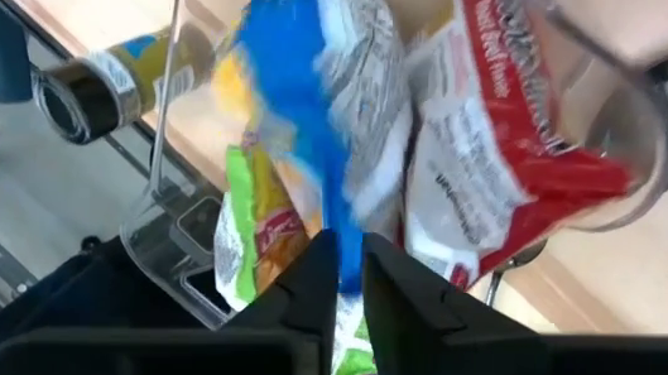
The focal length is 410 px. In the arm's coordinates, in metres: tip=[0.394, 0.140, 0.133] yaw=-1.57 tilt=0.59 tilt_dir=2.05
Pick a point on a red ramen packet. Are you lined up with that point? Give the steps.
Red ramen packet: pixel (501, 164)
Spot straight below the gripper: (388, 199)
Error right in the picture ≈ 0.028 m
Error up in the picture ≈ 0.019 m
Picture right, in the arm's axes = (cos(yaw), sin(yaw)) = (cos(-1.57), sin(-1.57)) = (0.001, -1.000)
Picture up, in the arm's axes = (-sin(yaw), cos(yaw)) = (1.000, 0.001)
Move = error right × picture right + error up × picture up = 0.028 × (0.001, -1.000) + 0.019 × (1.000, 0.001) = (0.019, -0.028) m
Target = tip + move = (0.394, 0.140) + (0.019, -0.028) = (0.413, 0.112) m
Length of the move = √(0.019² + (-0.028)²) = 0.034 m
Lined up (within 0.02 m)? 0.034 ≥ 0.02, so no
